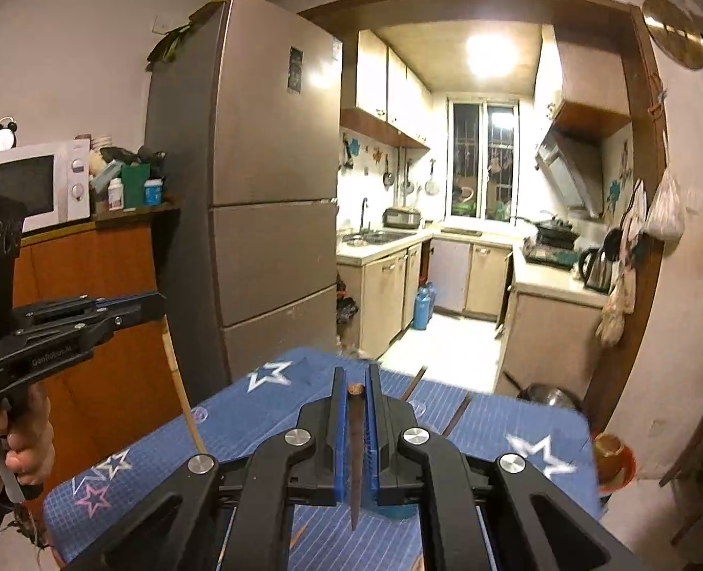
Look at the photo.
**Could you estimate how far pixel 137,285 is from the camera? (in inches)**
~32.7 in

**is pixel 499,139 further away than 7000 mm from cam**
no

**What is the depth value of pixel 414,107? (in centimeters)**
~248.6 cm

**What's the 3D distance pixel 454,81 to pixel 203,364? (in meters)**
~3.153 m

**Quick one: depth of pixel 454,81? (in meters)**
~2.523 m

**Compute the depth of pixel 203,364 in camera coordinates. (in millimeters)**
~999 mm

